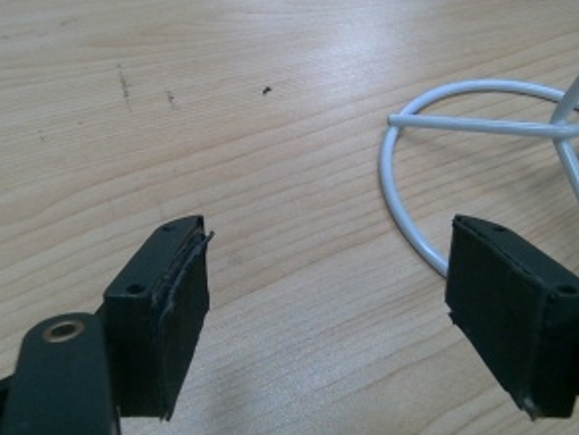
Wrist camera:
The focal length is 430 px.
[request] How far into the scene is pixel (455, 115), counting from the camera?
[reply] 21.7 centimeters
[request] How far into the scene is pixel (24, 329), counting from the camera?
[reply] 14.8 centimeters
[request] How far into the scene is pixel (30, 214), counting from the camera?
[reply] 17.5 centimeters
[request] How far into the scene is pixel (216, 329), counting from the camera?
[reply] 15.0 centimeters
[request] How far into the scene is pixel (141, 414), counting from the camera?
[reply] 7.2 centimeters
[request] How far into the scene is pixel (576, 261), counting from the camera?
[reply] 17.0 centimeters
